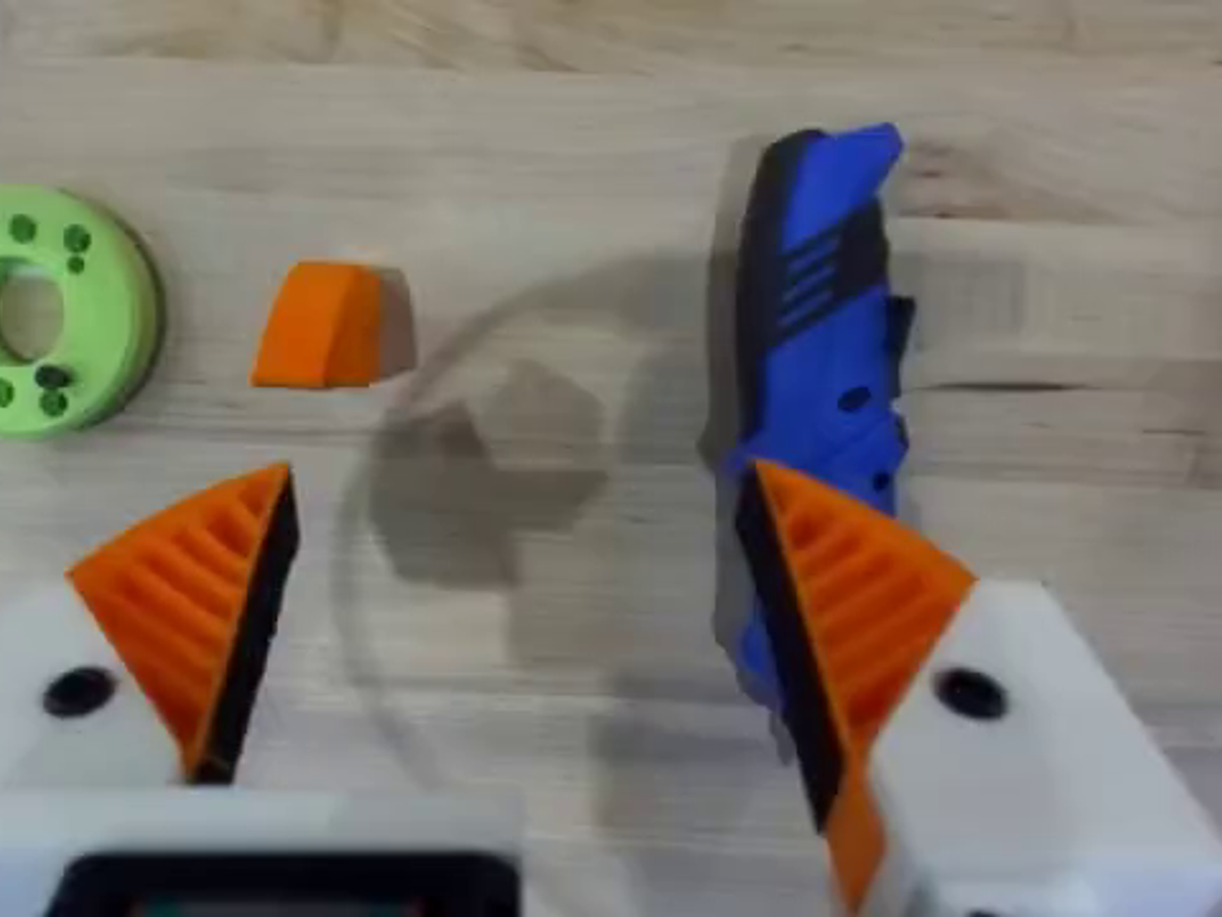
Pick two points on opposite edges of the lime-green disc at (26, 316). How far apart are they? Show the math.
True span ≈ 8.6 cm
Edge pixels: (26, 187), (26, 436)
Span in pixels = 436 - 187 = 249 px
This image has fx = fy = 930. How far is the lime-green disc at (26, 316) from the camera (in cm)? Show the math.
Depth = focal length * true span / span in pixels = 930 * 8.6 / 249 = 32.1 cm
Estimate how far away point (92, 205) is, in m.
0.339
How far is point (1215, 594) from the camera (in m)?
0.337
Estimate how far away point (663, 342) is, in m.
0.336
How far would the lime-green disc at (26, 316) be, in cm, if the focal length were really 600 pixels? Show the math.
Depth = focal length * true span / span in pixels = 600 * 8.6 / 249 = 20.7 cm
